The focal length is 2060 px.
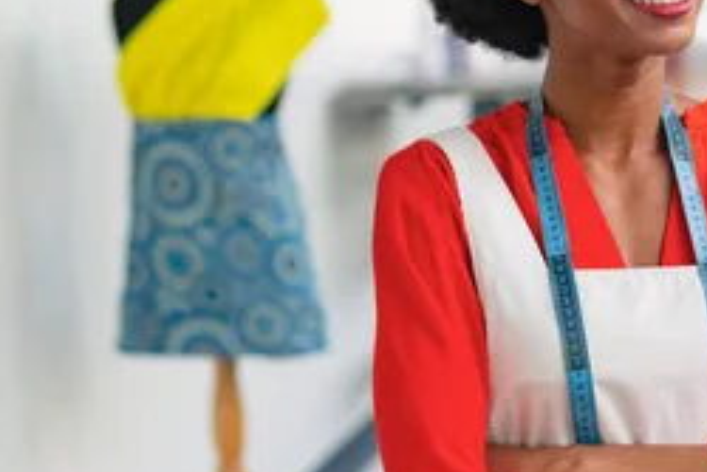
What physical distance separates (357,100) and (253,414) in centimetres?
143

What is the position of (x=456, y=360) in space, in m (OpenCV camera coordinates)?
(0.10, 0.11, 1.91)

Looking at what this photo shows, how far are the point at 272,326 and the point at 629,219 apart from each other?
7.14ft

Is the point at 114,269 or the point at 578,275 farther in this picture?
the point at 114,269

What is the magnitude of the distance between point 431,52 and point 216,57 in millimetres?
3905

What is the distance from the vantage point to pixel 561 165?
1.99 meters

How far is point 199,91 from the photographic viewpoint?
4.09 metres

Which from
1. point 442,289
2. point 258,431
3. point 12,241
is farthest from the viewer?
point 258,431

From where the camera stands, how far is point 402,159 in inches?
78.1

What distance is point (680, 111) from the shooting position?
2060mm

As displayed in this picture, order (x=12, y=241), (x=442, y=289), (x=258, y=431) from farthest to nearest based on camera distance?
(x=258, y=431) → (x=12, y=241) → (x=442, y=289)

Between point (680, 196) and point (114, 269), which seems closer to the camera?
point (680, 196)

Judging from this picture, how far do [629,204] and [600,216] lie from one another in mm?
42

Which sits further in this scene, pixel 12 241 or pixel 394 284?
pixel 12 241

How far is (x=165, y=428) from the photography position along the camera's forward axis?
4.95 meters

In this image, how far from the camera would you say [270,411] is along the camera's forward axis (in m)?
5.90

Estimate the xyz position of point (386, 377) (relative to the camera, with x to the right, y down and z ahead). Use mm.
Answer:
(31, 132, 1933)

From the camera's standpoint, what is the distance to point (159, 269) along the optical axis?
4.14 meters

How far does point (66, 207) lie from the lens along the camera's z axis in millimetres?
4334

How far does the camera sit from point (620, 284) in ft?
6.28

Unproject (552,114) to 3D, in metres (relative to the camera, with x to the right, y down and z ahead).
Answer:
(0.20, -0.12, 2.05)

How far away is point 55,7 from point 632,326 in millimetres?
2611

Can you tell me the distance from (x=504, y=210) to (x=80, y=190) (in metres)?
2.59
